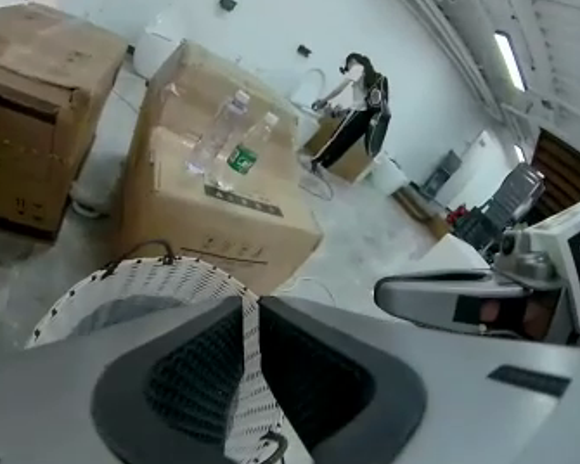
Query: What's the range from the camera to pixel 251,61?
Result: Pixel 251,61 sits about 2414 mm away.
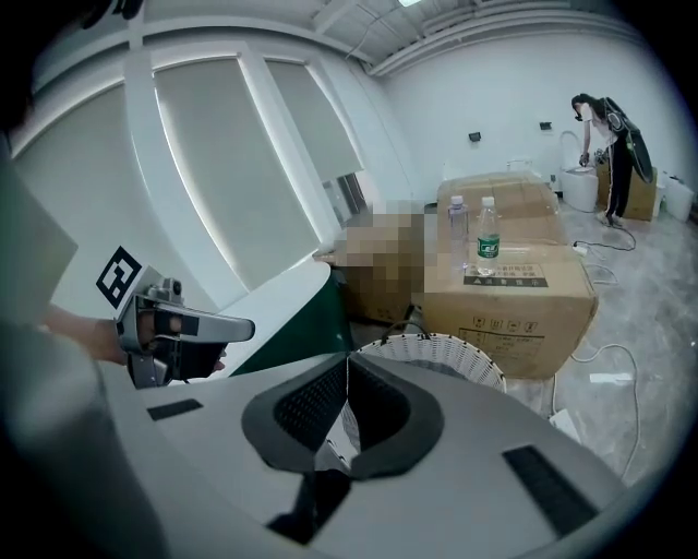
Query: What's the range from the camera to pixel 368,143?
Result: Pixel 368,143 sits about 1557 mm away.
